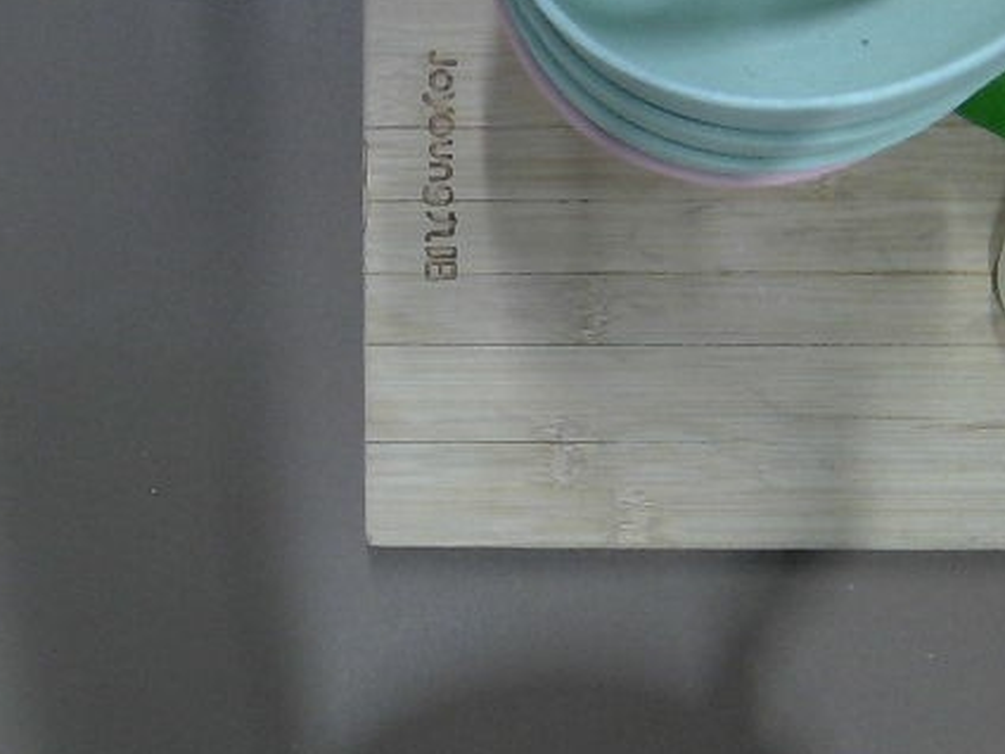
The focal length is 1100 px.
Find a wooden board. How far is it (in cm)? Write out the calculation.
Location: (650, 361)
Edge pixels: (366, 237), (1001, 237)
Size in the image = 1001 - 366 = 635 px
Actual size ≈ 19.6 cm
Depth = focal length × actual size / size in the image = 1100 × 19.6 / 635 = 34.0 cm
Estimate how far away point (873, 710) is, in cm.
35.5
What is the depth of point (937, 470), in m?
0.343
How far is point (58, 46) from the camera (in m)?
0.356
